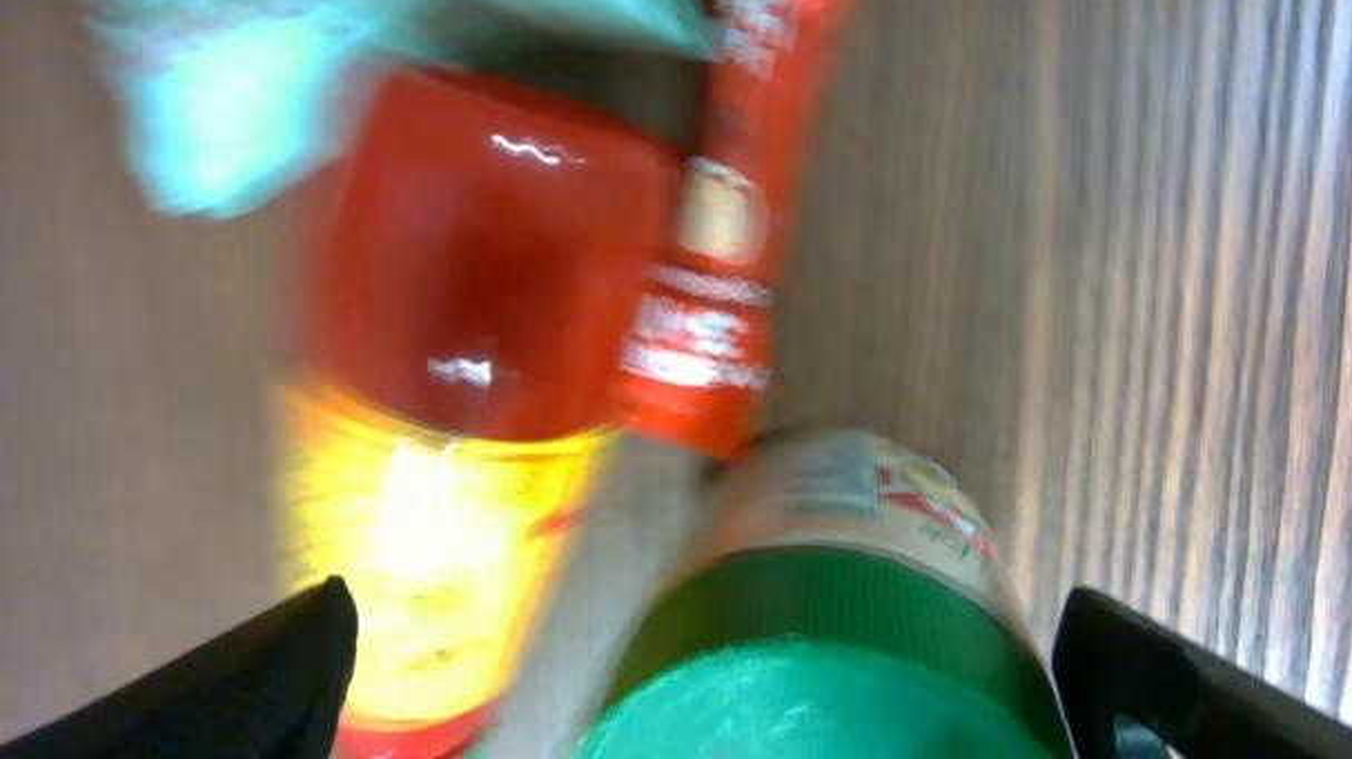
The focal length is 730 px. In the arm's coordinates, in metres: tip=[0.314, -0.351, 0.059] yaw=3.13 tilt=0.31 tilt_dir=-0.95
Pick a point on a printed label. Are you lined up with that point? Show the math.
Printed label: pixel (433, 513)
Where the gripper would land: (704, 621)
Gap right in the picture ≈ -0.051 m
Gap up in the picture ≈ 0.002 m
Picture right, in the arm's axes = (cos(yaw), sin(yaw)) = (cos(3.13), sin(3.13)) = (-1.000, 0.012)
Picture up, in the arm's axes = (-sin(yaw), cos(yaw)) = (-0.012, -1.000)
Move = gap right * picture right + gap up * picture up = -0.051 * (-1.000, 0.012) + 0.002 * (-0.012, -1.000) = (0.051, -0.003) m
Goal = tip + move = (0.314, -0.351) + (0.051, -0.003) = (0.365, -0.354) m
Length of the move = sqrt(0.051^2 + (-0.003)^2) = 0.051 m
Lined up (within 0.02 m)? 0.051 >= 0.02, so no
